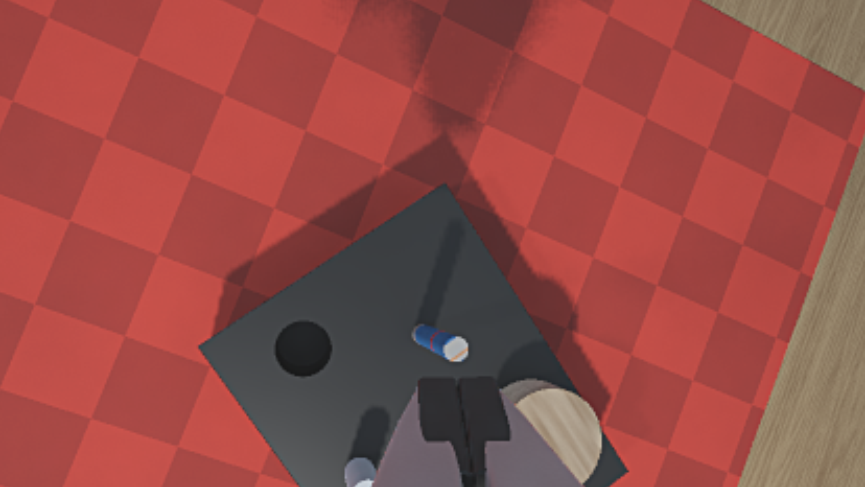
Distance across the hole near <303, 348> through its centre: 2.1 centimetres
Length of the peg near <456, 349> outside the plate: 5.1 centimetres
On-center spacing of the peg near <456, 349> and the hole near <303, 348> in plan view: 4.6 centimetres
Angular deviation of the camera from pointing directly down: 13°
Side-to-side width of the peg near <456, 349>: 0.8 centimetres
